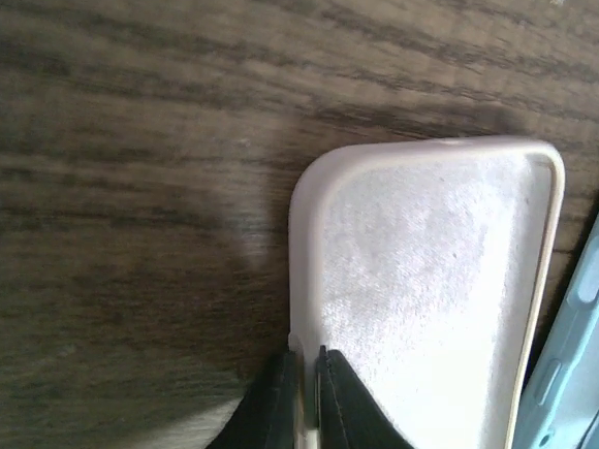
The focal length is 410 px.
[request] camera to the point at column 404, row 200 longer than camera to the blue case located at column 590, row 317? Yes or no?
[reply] No.
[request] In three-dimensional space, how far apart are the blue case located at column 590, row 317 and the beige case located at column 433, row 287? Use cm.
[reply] 6.9
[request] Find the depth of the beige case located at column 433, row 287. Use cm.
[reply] 11.1
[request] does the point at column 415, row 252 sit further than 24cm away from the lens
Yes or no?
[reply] No.
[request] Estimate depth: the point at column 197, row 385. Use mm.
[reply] 89
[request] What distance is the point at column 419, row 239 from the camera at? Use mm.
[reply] 104
